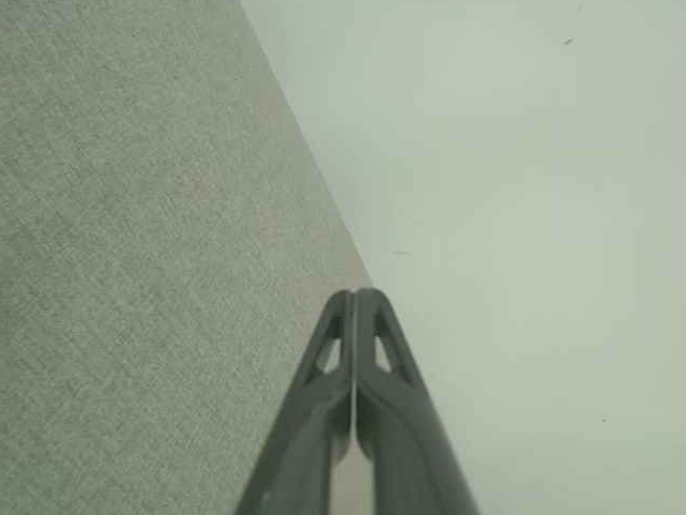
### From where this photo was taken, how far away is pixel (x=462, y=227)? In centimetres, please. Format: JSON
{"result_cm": 64.6}

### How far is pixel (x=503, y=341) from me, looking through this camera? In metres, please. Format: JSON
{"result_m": 0.721}

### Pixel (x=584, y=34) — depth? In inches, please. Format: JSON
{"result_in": 21.1}

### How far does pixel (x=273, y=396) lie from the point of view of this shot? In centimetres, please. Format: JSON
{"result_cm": 29.2}

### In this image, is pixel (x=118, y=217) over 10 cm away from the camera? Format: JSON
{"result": true}

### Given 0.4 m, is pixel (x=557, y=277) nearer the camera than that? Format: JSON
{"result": false}

